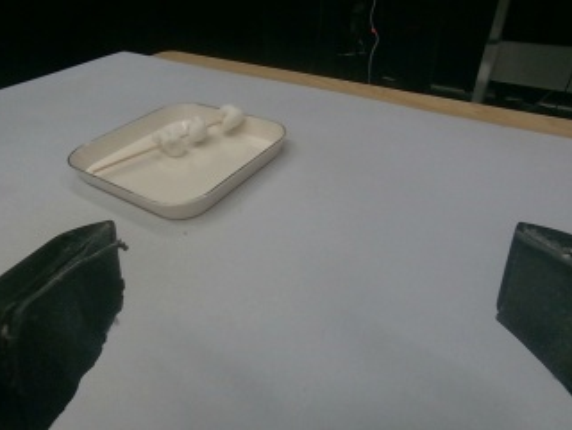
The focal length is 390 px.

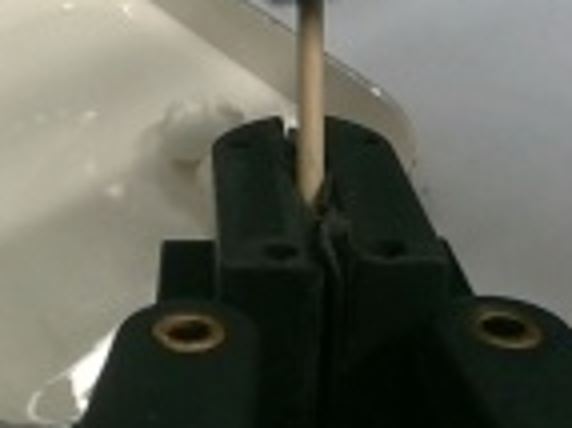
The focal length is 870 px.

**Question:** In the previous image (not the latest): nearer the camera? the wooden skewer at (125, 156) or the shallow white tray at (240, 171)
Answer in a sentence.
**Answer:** It's the shallow white tray.

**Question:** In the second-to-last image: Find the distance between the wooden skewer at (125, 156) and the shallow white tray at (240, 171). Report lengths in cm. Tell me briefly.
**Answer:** Roughly 12.9 cm in a straight line.

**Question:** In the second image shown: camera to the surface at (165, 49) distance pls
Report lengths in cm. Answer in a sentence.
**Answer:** The depth is 27.4 cm.

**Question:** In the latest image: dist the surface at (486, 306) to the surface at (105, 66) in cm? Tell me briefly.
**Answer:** Best guess: 20.7 cm.

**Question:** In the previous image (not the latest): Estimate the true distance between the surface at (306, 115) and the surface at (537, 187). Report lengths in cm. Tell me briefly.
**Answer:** Just about 22.1 cm.

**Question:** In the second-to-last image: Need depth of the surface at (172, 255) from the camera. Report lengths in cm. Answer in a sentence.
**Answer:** The depth is 24.8 cm.

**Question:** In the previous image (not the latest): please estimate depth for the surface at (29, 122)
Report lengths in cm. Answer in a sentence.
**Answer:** It's roughly 42.7 cm from the lens.

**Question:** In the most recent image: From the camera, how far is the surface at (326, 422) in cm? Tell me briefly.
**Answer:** About 8.4 cm.

